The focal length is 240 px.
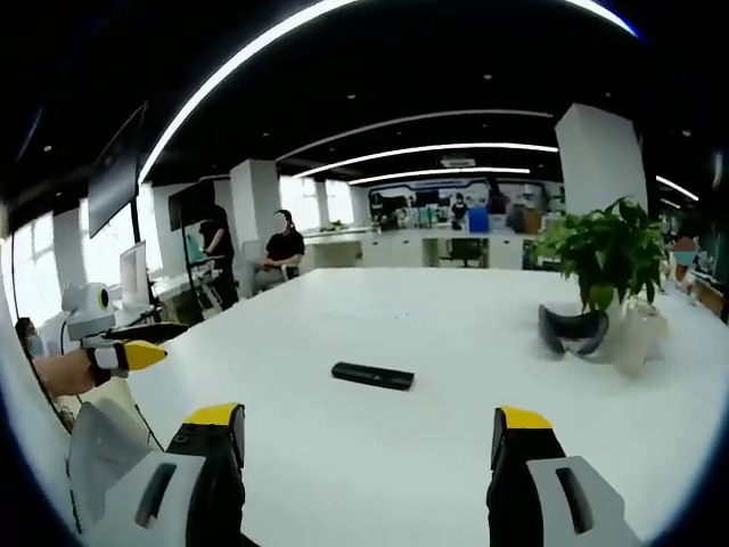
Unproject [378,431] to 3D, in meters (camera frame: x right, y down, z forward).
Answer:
(0.018, 0.190, 0.291)

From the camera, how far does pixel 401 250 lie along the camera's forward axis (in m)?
2.702

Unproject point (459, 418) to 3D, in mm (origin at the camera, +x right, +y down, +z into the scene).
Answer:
(132, 178, 288)

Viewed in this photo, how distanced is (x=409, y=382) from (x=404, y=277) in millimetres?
679

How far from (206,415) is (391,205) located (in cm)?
384.4

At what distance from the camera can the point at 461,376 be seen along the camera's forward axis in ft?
1.228

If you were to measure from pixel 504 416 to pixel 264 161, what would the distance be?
167.56 inches

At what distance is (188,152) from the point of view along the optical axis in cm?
220.1

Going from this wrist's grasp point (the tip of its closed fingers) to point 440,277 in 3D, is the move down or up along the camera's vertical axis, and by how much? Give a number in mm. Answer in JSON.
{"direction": "up", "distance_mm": 117}

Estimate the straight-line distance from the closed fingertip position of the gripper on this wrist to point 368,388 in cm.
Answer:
27.7

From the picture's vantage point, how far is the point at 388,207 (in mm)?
3585

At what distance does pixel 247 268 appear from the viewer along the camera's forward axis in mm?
2060

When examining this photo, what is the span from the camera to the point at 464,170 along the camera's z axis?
14.771 ft

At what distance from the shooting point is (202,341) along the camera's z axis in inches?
23.22

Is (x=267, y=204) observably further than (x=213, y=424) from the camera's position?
Yes

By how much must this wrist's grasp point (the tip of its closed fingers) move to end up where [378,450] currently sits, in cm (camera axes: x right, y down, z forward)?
(0.5, 14.6, 13.1)

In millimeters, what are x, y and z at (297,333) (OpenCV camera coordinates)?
(-178, 107, 607)

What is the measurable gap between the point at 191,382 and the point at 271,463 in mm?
307

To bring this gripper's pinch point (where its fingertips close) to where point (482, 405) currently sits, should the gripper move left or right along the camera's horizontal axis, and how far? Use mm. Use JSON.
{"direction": "right", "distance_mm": 163}

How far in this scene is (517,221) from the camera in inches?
97.71

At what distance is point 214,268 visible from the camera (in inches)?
77.03

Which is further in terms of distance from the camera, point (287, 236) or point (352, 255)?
point (352, 255)

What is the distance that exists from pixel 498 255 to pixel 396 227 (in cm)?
178.9

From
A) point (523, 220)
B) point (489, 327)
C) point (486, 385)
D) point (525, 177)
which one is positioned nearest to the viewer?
point (486, 385)

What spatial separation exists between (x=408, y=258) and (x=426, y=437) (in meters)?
2.519

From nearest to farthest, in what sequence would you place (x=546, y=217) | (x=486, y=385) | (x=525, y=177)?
1. (x=486, y=385)
2. (x=546, y=217)
3. (x=525, y=177)

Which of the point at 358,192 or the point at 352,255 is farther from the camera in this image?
the point at 358,192
